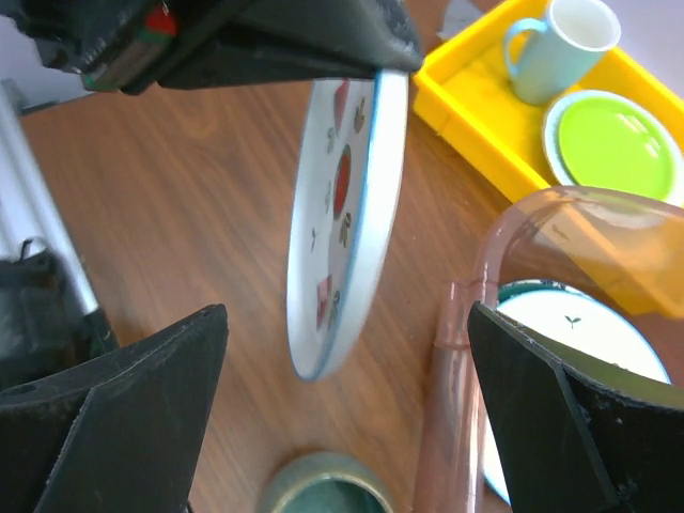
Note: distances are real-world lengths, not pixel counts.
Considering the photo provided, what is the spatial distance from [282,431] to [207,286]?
0.487ft

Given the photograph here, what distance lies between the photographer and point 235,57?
4.40 inches

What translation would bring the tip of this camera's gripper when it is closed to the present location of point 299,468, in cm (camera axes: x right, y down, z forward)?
(-3.5, 13.1, 15.4)

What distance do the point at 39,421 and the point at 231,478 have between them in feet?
1.092

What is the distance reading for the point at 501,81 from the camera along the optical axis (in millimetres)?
535

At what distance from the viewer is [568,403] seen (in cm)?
8.2

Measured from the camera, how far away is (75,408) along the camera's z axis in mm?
68

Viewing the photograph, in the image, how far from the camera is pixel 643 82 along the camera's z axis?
49.7cm

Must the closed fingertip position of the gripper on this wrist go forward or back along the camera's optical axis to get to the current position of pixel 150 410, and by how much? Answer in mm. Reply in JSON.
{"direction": "back", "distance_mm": 56}

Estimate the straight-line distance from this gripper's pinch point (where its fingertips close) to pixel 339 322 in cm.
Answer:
0.7

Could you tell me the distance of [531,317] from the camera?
1.296ft

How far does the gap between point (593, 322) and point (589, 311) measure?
1.1 cm

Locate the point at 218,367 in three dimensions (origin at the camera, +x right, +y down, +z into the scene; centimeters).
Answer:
(-4.4, 3.5, 14.1)

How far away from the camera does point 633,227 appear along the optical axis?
326mm

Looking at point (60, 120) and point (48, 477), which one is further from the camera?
point (60, 120)

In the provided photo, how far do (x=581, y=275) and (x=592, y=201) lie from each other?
5.13 inches

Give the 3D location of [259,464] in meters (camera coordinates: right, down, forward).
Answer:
(-0.078, 0.171, 0.355)

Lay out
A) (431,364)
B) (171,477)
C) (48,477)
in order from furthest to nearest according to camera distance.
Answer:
(431,364) → (171,477) → (48,477)

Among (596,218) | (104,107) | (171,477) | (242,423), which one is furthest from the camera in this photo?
(104,107)

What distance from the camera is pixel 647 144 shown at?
1.610 feet

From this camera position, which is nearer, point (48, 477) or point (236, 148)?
point (48, 477)

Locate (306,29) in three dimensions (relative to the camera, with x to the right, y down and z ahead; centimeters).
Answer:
(-1.1, -5.8, 10.3)

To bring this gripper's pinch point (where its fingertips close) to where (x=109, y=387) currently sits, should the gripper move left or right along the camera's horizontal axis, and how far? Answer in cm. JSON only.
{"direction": "left", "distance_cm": 4.4}

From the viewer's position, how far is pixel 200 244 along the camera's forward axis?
407 millimetres

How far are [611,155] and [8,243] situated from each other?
631mm

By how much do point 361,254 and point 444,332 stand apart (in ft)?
0.485

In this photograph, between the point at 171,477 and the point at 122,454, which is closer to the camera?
the point at 122,454
